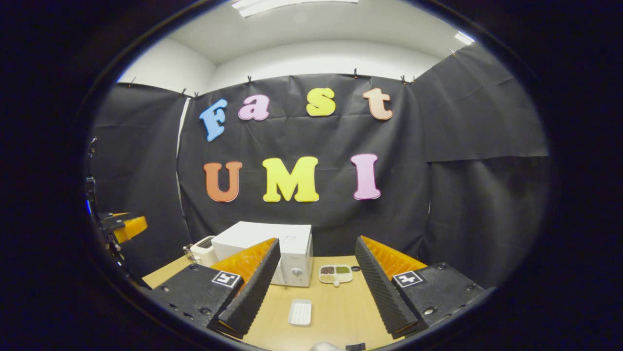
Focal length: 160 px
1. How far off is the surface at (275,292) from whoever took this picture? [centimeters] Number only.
48.4
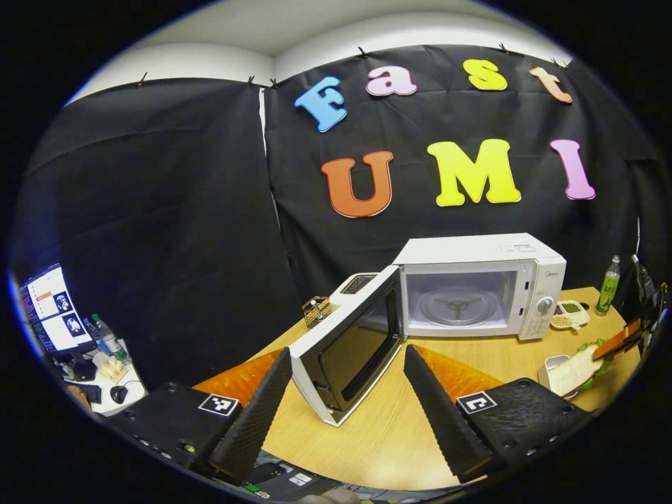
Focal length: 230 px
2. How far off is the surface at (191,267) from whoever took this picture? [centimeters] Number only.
75.4
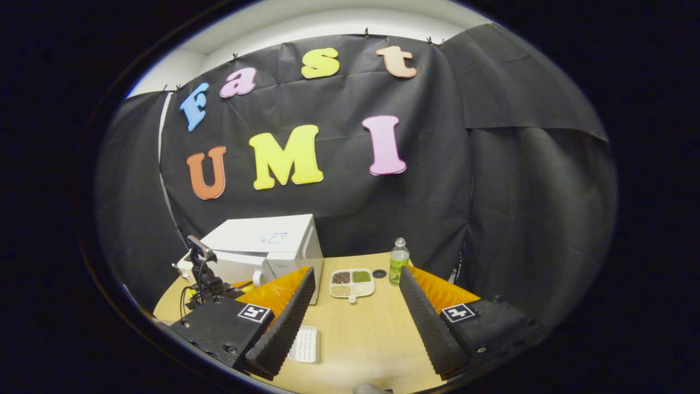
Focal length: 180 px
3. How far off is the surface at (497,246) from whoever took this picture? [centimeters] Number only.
62.2
